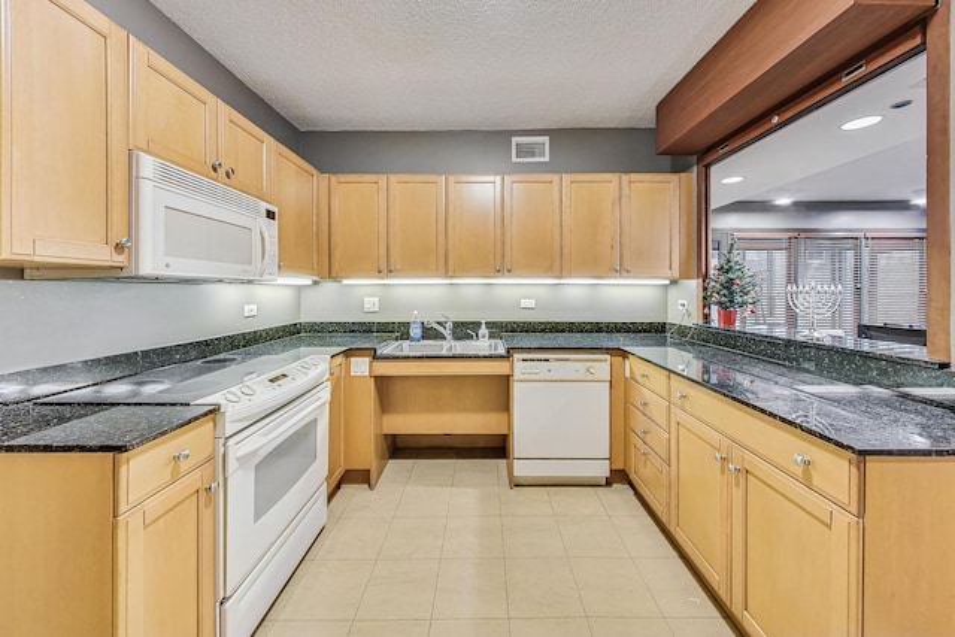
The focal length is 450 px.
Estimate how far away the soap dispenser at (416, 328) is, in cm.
345.1
